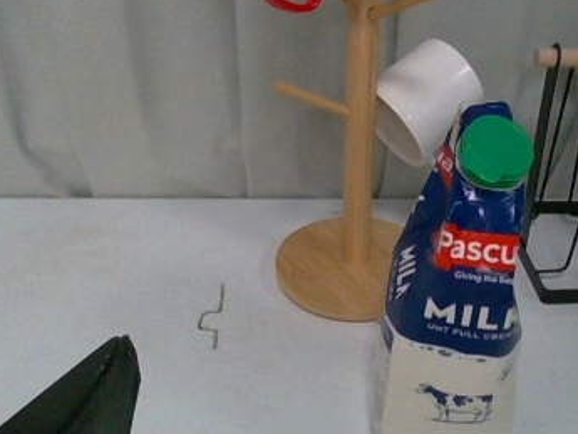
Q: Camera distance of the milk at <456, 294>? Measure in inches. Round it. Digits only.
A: 12
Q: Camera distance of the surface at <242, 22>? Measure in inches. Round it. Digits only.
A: 20
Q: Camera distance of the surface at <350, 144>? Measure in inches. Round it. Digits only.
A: 18
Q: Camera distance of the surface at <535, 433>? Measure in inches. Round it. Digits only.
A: 16
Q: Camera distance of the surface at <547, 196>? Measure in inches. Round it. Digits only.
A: 24
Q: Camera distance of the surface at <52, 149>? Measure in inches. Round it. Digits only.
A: 24
